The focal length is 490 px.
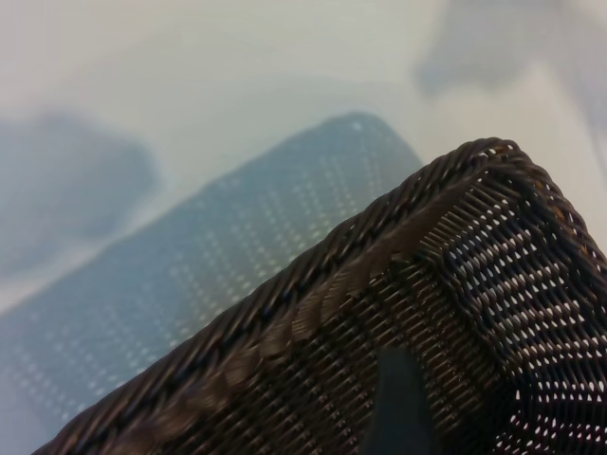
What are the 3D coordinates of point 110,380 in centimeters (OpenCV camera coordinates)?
(-7.8, 6.5, 19.6)

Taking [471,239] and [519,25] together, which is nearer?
[471,239]

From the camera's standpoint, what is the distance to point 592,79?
13.75 inches

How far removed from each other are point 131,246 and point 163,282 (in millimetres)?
20

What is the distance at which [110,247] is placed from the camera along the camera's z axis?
0.205 meters

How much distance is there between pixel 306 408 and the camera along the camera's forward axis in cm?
21.5

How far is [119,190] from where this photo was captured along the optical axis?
0.690 feet

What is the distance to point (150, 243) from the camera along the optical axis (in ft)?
0.694

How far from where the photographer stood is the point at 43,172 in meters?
0.200

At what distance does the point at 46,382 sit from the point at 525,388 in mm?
211

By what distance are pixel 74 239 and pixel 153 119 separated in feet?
0.203

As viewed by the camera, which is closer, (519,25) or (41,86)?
(41,86)

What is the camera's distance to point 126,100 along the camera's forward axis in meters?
0.218

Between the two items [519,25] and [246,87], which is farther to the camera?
[519,25]

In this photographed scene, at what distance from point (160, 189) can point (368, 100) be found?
123mm

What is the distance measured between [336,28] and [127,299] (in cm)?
17.6

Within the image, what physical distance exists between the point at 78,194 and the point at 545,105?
0.282 meters

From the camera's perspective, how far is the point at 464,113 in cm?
29.5

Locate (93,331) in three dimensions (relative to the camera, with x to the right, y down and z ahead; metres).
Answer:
(-0.085, 0.046, 0.197)

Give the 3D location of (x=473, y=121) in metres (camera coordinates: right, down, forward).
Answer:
(0.099, -0.056, 0.297)

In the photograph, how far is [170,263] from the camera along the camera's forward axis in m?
0.213
